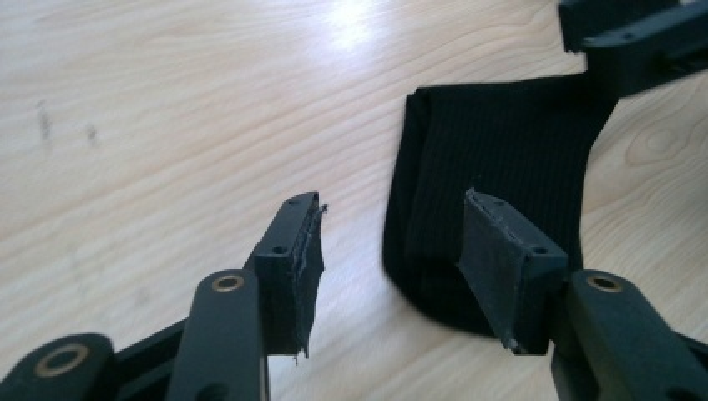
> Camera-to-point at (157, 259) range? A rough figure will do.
159mm from the camera.
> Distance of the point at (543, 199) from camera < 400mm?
yes
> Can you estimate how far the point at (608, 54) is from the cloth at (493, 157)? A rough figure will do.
Best guess: 76mm.
